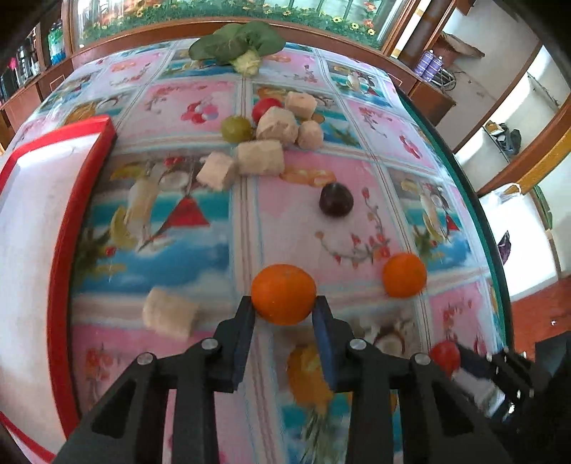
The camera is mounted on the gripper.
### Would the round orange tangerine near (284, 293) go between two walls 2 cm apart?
No

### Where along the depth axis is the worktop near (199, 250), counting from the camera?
13 cm

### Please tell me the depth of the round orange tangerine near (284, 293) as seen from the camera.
11 cm

